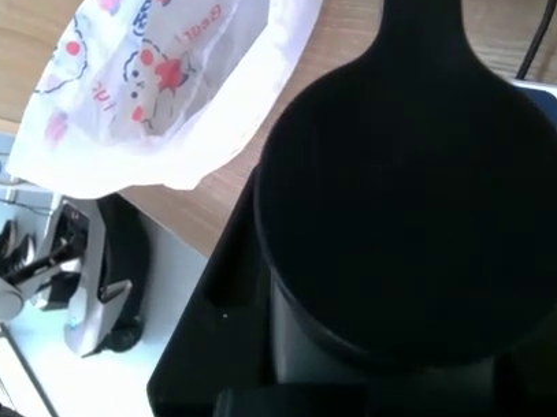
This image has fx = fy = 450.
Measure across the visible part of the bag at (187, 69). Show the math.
Actual span ≈ 19.5 cm
Opposite edges: (75, 14), (269, 110)
Apparent span = √((269 - 75)² + (110 - 14)²) = 216 px
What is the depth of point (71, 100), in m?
0.437
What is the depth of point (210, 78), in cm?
46.3
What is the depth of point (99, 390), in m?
2.044
